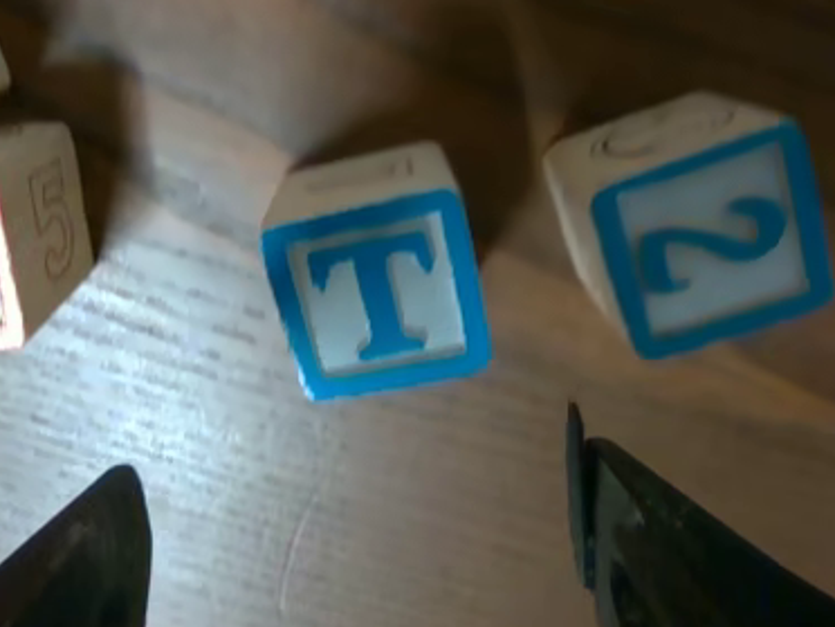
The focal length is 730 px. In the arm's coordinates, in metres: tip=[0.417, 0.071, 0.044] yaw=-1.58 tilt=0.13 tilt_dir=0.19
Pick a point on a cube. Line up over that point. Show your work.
Cube: pixel (371, 261)
Where the gripper would land: (348, 341)
Offset right in the image ≈ 0.004 m
Offset up in the image ≈ 0.027 m
Image right, in the arm's axes = (cos(yaw), sin(yaw)) = (cos(-1.58), sin(-1.58)) = (-0.009, -1.000)
Image up, in the arm's axes = (-sin(yaw), cos(yaw)) = (1.000, -0.009)
Move = offset right × image right + offset up × image up = 0.004 × (-0.009, -1.000) + 0.027 × (1.000, -0.009) = (0.027, -0.004) m
Goal = tip + move = (0.417, 0.071) + (0.027, -0.004) = (0.444, 0.067) m
Distance to move = √(0.027² + (-0.004)²) = 0.027 m
Lined up to begin with (within 0.02 m)? 0.027 ≥ 0.02, so no
